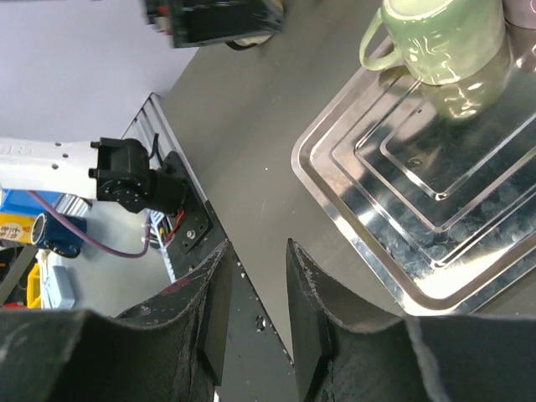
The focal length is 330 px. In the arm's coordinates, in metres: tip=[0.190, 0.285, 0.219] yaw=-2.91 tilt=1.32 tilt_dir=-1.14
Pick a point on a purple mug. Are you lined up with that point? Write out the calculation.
Purple mug: pixel (516, 14)
Spot straight below the gripper: (398, 289)
Error right in the image ~ 0.141 m
Error up in the image ~ 0.232 m
Image right, in the arm's axes = (cos(yaw), sin(yaw)) = (cos(-2.91), sin(-2.91)) = (-0.973, -0.230)
Image up, in the arm's axes = (-sin(yaw), cos(yaw)) = (0.230, -0.973)
Move = error right * image right + error up * image up = 0.141 * (-0.973, -0.230) + 0.232 * (0.230, -0.973) = (-0.084, -0.258) m
Target = tip + move = (0.190, 0.285) + (-0.084, -0.258) = (0.106, 0.027) m
Distance to move = sqrt((-0.084)**2 + (-0.258)**2) = 0.271 m
Lined up (within 0.02 m)? 0.271 >= 0.02, so no
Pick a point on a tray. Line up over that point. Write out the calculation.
Tray: pixel (421, 169)
Spot straight below the gripper: (398, 289)
Error right in the image ~ 0.038 m
Error up in the image ~ 0.111 m
Image right, in the arm's axes = (cos(yaw), sin(yaw)) = (cos(-2.91), sin(-2.91)) = (-0.973, -0.230)
Image up, in the arm's axes = (-sin(yaw), cos(yaw)) = (0.230, -0.973)
Move = error right * image right + error up * image up = 0.038 * (-0.973, -0.230) + 0.111 * (0.230, -0.973) = (-0.011, -0.117) m
Target = tip + move = (0.190, 0.285) + (-0.011, -0.117) = (0.179, 0.168) m
Distance to move = sqrt((-0.011)**2 + (-0.117)**2) = 0.118 m
Lined up before moving (within 0.02 m)? 0.118 >= 0.02, so no
